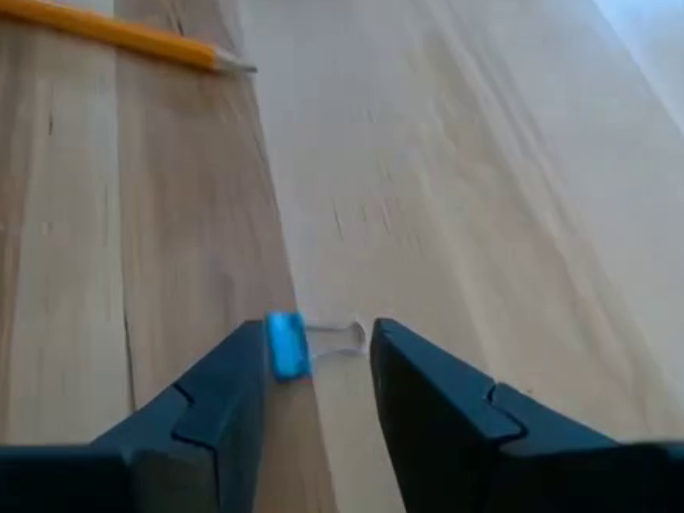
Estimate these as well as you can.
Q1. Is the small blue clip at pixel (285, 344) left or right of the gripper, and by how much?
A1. 9mm to the left.

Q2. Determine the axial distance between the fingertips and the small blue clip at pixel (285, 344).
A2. 12mm.

